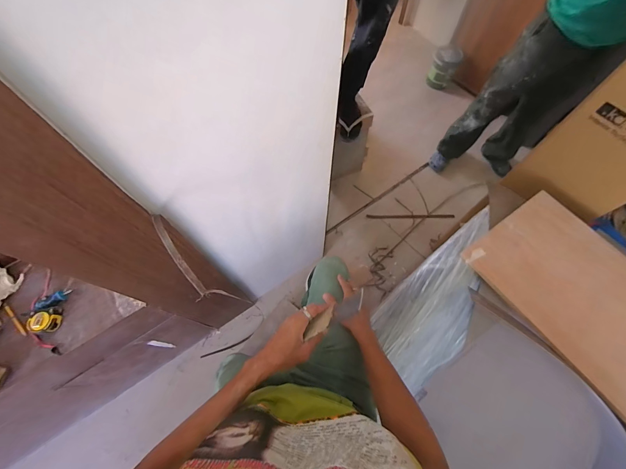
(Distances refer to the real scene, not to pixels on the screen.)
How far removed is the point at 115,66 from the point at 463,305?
87.5 centimetres

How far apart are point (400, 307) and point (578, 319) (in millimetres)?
442

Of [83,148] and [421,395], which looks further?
[421,395]

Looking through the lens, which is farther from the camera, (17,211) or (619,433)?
(619,433)

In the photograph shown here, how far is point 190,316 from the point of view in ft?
3.558

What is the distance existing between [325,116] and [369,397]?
1.907 feet

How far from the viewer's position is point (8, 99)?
0.301 metres

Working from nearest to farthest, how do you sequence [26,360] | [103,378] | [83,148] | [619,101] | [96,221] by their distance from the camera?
[83,148]
[96,221]
[619,101]
[26,360]
[103,378]

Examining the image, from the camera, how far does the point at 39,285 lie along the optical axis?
0.802 metres

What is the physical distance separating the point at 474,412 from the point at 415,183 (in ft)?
4.368

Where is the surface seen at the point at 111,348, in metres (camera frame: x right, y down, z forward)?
(-0.631, 0.355, 0.902)

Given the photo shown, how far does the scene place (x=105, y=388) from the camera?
1.134m

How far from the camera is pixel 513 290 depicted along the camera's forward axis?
29.41 inches

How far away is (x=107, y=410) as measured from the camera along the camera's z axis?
1316mm

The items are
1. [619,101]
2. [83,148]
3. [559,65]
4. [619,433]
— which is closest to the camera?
[83,148]

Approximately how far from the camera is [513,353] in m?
0.731

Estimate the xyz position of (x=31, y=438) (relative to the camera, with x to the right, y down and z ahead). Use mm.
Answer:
(-1030, 746, 1054)

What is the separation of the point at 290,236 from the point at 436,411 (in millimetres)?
688

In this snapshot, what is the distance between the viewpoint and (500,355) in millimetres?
747

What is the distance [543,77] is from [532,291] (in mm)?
1111

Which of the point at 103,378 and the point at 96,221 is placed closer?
the point at 96,221

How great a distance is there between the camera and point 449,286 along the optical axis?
753 millimetres

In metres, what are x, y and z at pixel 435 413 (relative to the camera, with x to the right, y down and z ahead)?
(0.331, 0.485, 0.782)
